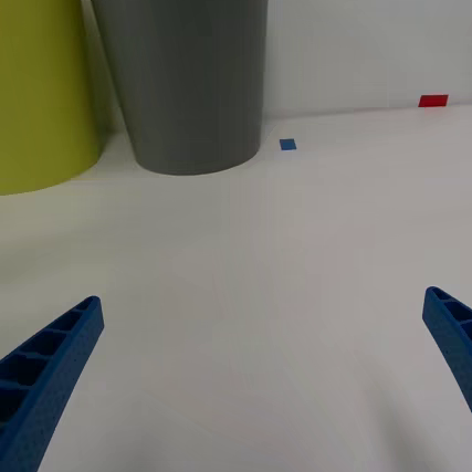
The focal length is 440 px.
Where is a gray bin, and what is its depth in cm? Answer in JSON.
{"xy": [185, 51], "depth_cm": 41.8}
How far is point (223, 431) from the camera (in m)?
0.211
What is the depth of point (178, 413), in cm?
22.1
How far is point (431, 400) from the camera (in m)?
0.220
